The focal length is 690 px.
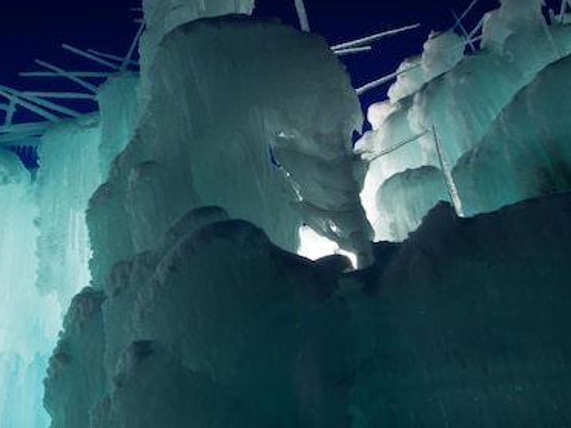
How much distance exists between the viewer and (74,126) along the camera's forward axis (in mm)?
14506

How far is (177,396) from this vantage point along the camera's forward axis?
5325mm

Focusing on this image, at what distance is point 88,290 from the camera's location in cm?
834

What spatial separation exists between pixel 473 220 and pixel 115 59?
9636mm

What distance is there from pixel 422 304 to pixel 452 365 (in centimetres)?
52

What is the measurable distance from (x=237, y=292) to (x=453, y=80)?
834cm

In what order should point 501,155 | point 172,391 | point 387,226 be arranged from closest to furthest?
point 172,391
point 501,155
point 387,226

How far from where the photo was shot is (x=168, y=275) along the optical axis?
5.89m

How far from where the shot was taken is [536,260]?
5.51 m

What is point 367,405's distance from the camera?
5973 millimetres

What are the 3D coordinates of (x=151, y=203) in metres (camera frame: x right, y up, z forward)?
(-1.55, 0.12, 7.85)

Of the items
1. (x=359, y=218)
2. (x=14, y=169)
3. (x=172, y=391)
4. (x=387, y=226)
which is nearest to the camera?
(x=172, y=391)

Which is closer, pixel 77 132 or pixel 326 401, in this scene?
pixel 326 401

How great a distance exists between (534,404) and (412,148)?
9.67 m

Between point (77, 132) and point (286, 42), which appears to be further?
point (77, 132)

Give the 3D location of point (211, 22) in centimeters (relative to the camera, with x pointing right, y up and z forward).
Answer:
(-85, 218, 775)

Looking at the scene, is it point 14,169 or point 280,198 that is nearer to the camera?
point 280,198

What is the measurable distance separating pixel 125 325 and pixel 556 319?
4.02 metres

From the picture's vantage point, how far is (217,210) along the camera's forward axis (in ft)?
22.1

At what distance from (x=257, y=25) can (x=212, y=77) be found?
771 millimetres

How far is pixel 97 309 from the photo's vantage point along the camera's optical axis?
786 cm

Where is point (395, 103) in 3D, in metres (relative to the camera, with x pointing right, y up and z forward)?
(2.39, 2.44, 15.41)

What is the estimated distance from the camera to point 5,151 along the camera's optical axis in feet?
49.2
